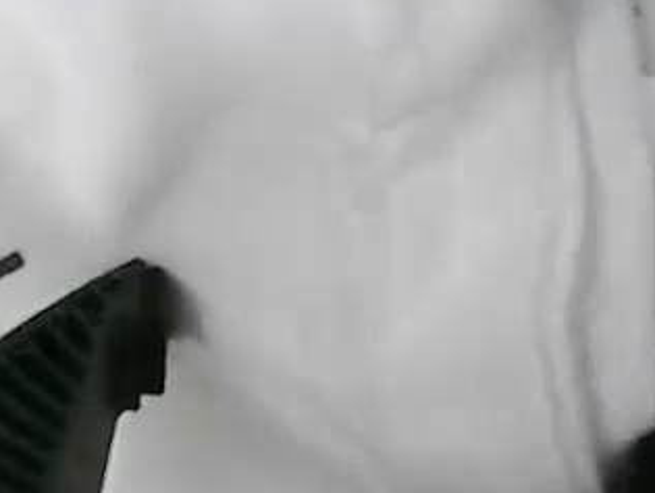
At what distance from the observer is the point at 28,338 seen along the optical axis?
109 millimetres

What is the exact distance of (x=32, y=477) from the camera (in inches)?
3.66

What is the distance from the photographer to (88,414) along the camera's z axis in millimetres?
105

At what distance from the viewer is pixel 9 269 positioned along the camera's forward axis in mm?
133
